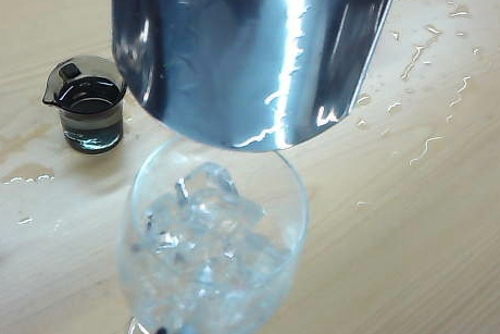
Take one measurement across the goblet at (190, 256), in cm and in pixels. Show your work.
Real span ≈ 13.4 cm
Edge pixels: (119, 242), (292, 276)
Span in the image = √((292 - 119)² + (276 - 242)²) = 176 px
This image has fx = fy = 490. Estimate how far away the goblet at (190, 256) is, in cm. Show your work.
Distance from the camera = focal length · real span / span in the image = 490 · 13.4 / 176 = 37.3 cm
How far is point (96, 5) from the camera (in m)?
0.52
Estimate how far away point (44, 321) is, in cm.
33.5
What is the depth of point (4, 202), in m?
0.38
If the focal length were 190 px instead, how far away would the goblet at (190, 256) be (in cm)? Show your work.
Distance from the camera = focal length · real span / span in the image = 190 · 13.4 / 176 = 14.5 cm
